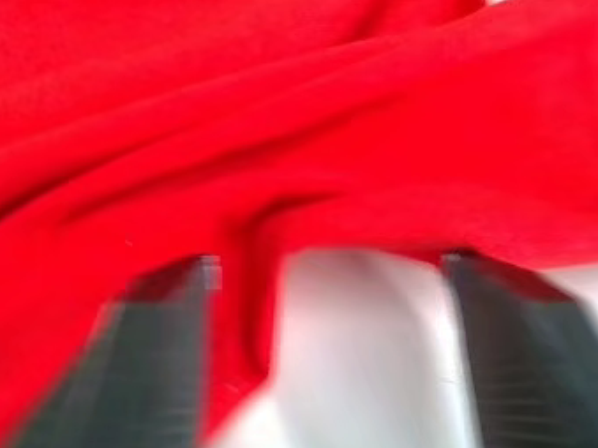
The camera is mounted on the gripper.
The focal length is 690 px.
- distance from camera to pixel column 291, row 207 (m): 0.113
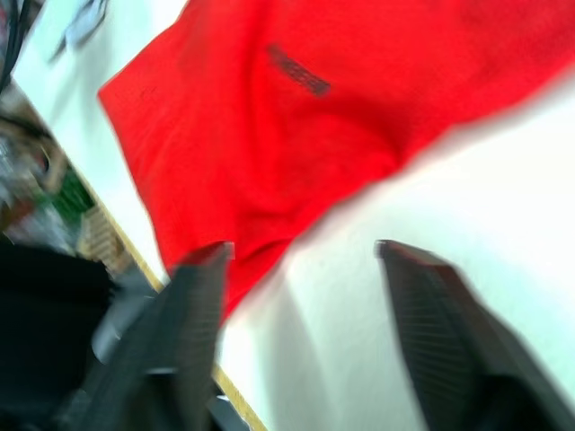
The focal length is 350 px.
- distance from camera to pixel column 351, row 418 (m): 0.110
